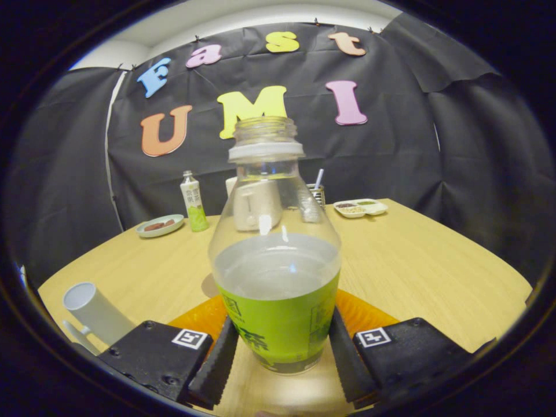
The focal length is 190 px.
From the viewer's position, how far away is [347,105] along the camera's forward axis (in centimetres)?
66.1

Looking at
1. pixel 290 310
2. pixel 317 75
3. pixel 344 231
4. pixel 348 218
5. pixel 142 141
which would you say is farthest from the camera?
pixel 142 141

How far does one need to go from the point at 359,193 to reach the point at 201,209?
2.091ft

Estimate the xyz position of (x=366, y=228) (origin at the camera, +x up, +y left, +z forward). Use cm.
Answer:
(-5.9, -22.9, 44.4)

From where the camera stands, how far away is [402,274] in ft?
0.759

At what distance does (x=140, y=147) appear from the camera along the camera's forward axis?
29.84 inches

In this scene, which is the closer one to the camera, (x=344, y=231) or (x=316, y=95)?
(x=344, y=231)

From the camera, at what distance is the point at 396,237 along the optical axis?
36.7 centimetres

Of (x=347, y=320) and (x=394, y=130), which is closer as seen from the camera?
(x=347, y=320)

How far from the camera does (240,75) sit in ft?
2.168

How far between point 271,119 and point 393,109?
887 millimetres

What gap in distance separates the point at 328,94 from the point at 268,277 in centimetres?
88.6

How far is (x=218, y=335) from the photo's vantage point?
75mm

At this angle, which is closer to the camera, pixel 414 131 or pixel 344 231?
pixel 344 231

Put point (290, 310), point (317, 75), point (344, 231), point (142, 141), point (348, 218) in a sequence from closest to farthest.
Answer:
point (290, 310)
point (344, 231)
point (348, 218)
point (317, 75)
point (142, 141)

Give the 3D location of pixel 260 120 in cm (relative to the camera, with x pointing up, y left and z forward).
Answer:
(4.9, 0.9, 8.2)

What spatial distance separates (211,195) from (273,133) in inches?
31.08

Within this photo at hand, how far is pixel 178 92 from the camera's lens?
2.248 feet

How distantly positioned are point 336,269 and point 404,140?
34.03 inches

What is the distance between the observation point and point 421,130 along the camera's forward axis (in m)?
0.589

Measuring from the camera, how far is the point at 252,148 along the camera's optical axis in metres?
0.082

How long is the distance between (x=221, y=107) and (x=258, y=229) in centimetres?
87.7

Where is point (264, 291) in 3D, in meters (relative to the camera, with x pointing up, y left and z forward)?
(-0.040, 0.006, 0.072)
